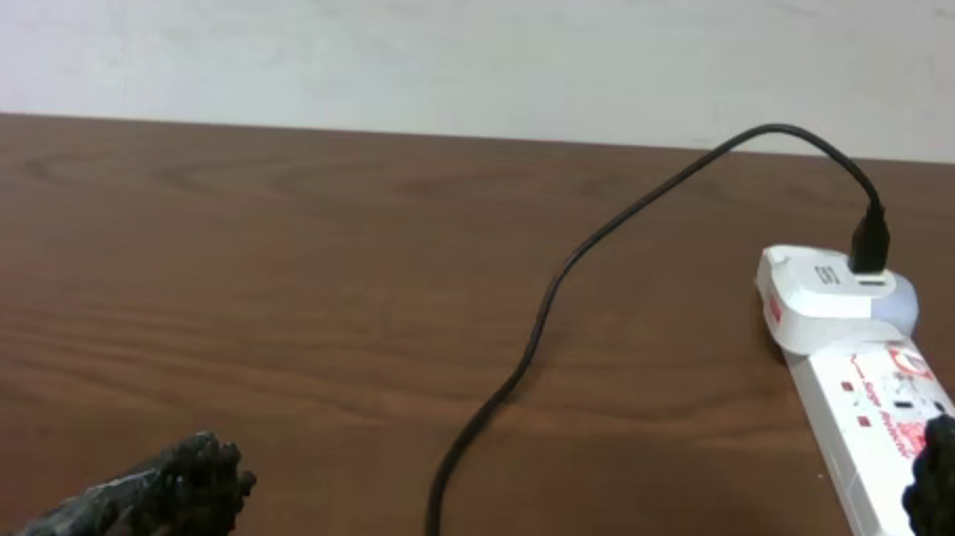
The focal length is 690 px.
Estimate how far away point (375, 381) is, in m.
0.34
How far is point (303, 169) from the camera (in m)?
0.55
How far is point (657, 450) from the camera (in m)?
0.31
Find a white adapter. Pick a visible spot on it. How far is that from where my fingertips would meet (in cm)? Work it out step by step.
Where the fingertips would meet: pixel (556, 495), depth ≈ 9.5 cm
White adapter: pixel (842, 314), depth ≈ 33.1 cm
Forward = object depth - fingertip depth = 33.1 - 9.5 = 23.6 cm
Right of the fingertips ≈ 13.9 cm
Down from the fingertips ≈ -0.1 cm
Straight-line distance = √(forward² + right² + down²) = √(23.6² + 13.9² + (-0.1)²) = 27.4 cm
